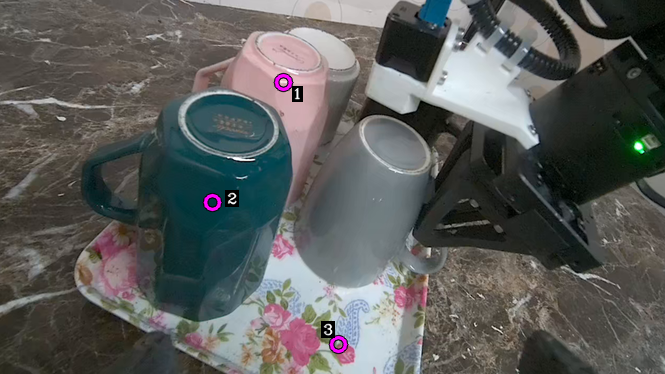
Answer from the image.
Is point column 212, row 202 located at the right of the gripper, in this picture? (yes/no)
No

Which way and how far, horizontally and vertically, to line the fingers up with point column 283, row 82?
Left by 3.7 centimetres / up by 2.5 centimetres

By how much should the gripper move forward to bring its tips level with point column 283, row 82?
15.4 centimetres

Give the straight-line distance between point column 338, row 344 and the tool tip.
15.6 centimetres

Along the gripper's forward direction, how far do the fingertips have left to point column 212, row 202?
7.2 centimetres

